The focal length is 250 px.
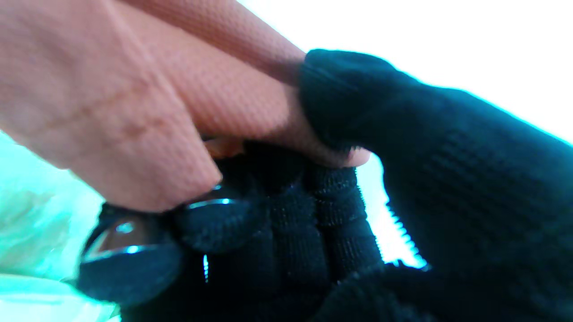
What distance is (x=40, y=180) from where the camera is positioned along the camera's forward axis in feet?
0.81

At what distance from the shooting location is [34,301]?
0.892ft

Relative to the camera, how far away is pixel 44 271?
0.969 feet

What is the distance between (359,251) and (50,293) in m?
0.39

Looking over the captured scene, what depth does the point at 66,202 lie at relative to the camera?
11.23 inches

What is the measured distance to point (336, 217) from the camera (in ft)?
0.33

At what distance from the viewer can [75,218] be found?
30.6 cm

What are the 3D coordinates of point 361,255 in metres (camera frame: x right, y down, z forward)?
(0.029, 0.038, 0.097)

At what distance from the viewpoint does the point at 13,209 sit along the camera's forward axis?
234 millimetres

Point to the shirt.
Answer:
(134,89)

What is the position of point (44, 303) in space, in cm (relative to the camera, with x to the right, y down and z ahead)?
(-28.6, 16.8, 28.1)

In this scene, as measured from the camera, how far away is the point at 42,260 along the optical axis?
11.27 inches

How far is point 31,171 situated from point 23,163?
1.2cm
